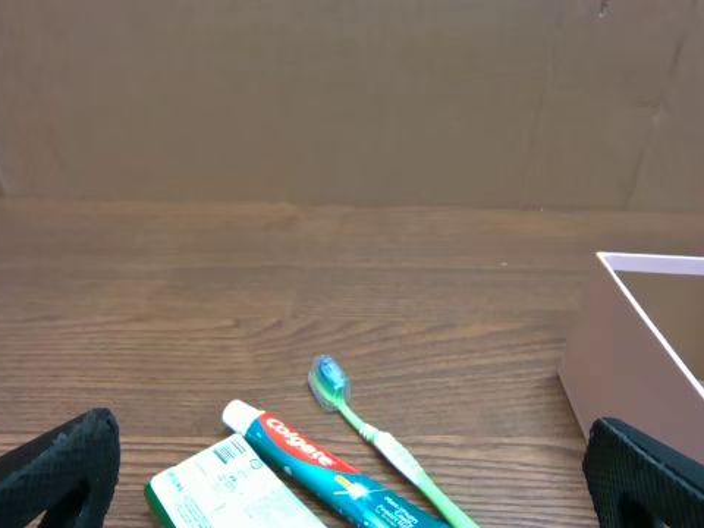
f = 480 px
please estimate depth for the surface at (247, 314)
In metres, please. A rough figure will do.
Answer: 0.41 m
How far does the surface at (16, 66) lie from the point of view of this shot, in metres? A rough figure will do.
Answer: 0.53 m
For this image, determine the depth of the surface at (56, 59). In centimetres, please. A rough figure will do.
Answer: 53 cm
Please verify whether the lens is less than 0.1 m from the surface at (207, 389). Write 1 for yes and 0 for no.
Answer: 0
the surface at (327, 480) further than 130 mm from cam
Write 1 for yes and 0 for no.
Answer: 1
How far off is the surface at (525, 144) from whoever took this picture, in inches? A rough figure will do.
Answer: 23 in
